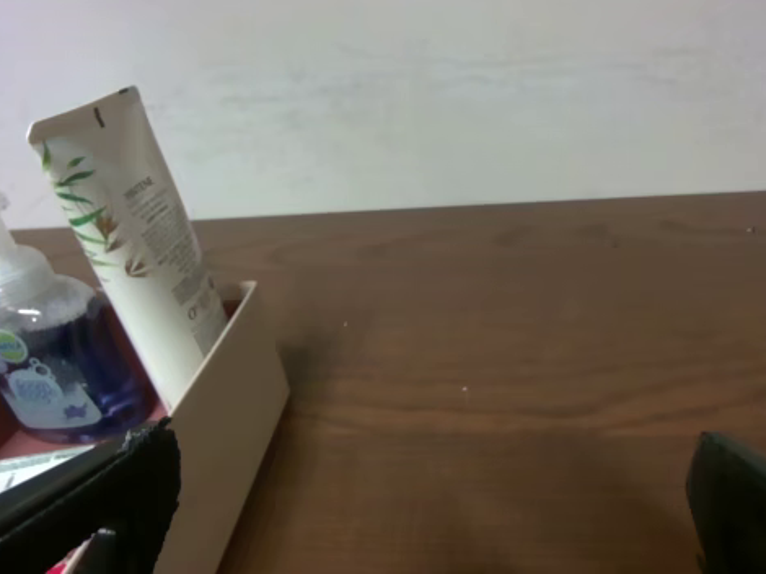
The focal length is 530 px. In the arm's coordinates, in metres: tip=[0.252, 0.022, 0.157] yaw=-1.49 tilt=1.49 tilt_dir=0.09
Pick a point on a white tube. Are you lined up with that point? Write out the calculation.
White tube: pixel (93, 142)
Going straight down, the gripper lands: below the image
Gap right in the image ~ -0.141 m
Gap up in the image ~ 0.159 m
Image right, in the arm's axes = (cos(yaw), sin(yaw)) = (cos(-1.49), sin(-1.49)) = (0.081, -0.997)
Image up, in the arm's axes = (-sin(yaw), cos(yaw)) = (0.997, 0.081)
Move = gap right * image right + gap up * image up = -0.141 * (0.081, -0.997) + 0.159 * (0.997, 0.081) = (0.147, 0.153) m
New position = tip + move = (0.252, 0.022) + (0.147, 0.153) = (0.399, 0.175) m
Length of the move = sqrt(0.147**2 + 0.153**2) = 0.212 m
Lined up (within 0.02 m)? 0.212 >= 0.02, so no
